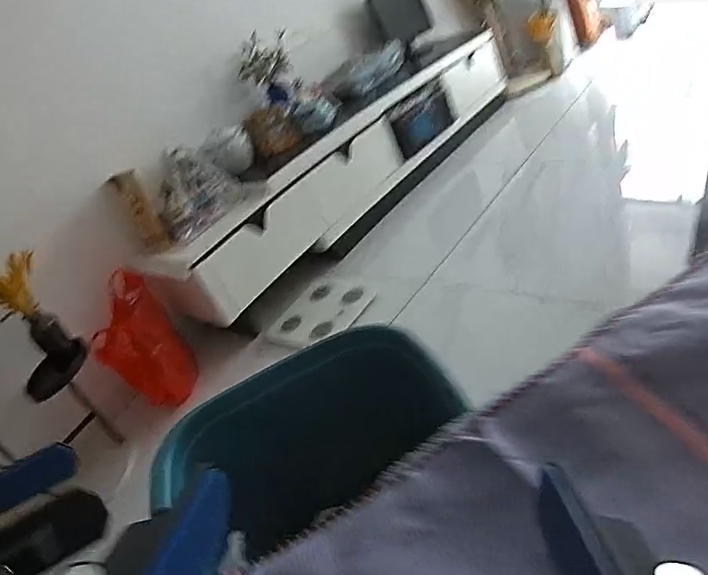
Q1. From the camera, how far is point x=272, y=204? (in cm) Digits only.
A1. 162.7

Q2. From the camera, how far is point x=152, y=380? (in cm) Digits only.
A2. 146.8

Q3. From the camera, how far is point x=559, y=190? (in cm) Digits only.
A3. 170.9

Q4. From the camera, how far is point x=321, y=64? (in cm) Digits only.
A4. 212.3

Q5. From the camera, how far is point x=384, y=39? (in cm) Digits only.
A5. 229.4

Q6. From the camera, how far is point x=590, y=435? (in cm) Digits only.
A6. 15.9

